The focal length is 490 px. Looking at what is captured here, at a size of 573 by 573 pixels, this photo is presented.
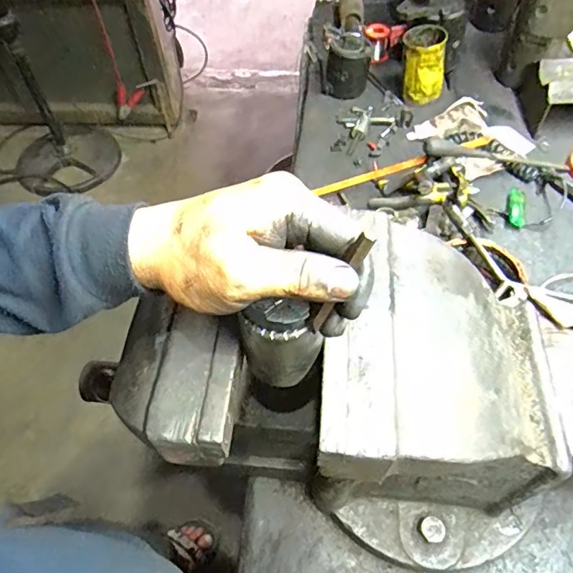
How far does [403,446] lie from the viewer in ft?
0.96

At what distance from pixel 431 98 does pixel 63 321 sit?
790 millimetres

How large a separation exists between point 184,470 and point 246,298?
1195mm

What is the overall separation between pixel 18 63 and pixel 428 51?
1548mm

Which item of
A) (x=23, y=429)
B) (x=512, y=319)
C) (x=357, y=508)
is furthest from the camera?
(x=23, y=429)

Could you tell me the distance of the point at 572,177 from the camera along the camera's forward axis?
2.420ft

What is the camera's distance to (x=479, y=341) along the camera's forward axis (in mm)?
363

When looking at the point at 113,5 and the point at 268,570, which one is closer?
the point at 268,570

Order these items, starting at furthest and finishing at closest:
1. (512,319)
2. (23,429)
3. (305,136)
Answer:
(23,429)
(305,136)
(512,319)

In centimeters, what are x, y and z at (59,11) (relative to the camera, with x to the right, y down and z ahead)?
(-74.8, -90.3, 159.6)

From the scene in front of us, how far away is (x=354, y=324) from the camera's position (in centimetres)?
33.2

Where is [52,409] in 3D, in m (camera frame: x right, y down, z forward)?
(-0.674, 0.356, 1.401)

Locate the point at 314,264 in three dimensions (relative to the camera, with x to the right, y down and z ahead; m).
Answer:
(0.014, -0.011, 0.244)

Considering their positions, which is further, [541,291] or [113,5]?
[113,5]

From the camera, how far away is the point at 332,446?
28.5 centimetres

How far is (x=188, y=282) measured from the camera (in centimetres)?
24.5

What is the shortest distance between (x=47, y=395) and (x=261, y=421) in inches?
47.78

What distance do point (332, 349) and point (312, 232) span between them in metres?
0.10

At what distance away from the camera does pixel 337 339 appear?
322mm

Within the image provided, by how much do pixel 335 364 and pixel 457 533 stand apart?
27.2cm

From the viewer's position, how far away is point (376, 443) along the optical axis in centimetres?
28.9

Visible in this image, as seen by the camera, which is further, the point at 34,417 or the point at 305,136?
the point at 34,417

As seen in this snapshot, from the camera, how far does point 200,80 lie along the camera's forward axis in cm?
249.1
